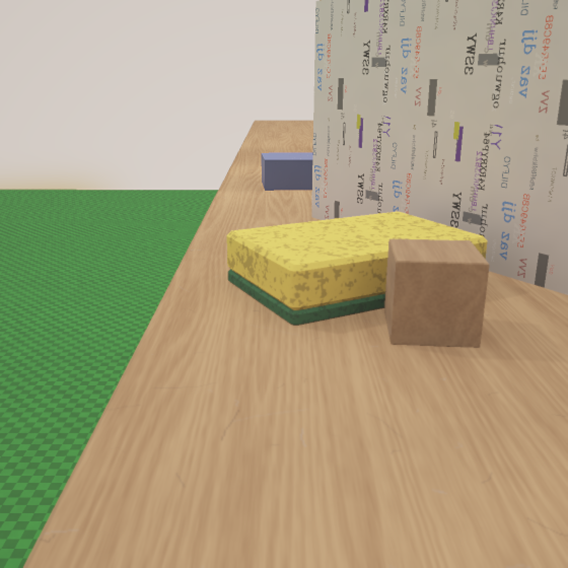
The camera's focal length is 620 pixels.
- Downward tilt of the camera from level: 18 degrees
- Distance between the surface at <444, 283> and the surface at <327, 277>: 1.8 inches
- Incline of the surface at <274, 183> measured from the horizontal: 90 degrees
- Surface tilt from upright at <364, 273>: 0 degrees
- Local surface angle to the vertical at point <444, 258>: 89 degrees
